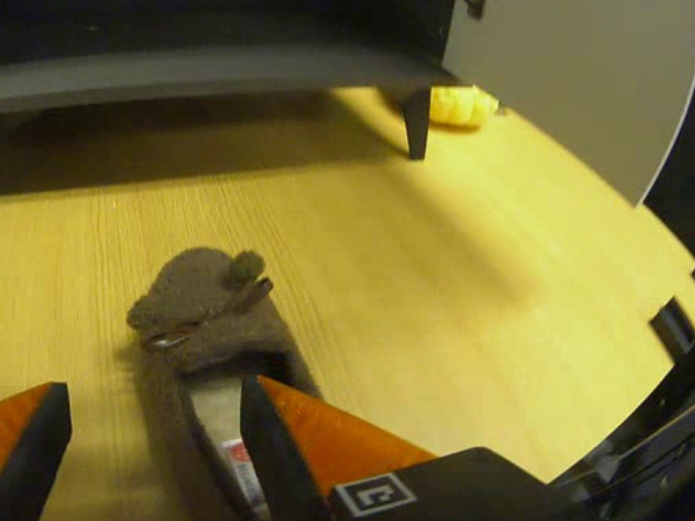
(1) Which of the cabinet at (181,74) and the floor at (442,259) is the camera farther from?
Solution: the floor
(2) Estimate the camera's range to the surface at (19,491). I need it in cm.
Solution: around 7 cm
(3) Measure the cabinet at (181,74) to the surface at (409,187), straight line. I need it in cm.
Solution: around 27 cm
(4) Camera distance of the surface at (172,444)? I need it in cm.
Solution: around 23 cm
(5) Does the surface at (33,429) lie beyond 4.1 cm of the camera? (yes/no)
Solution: yes
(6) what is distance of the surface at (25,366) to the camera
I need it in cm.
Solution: around 22 cm
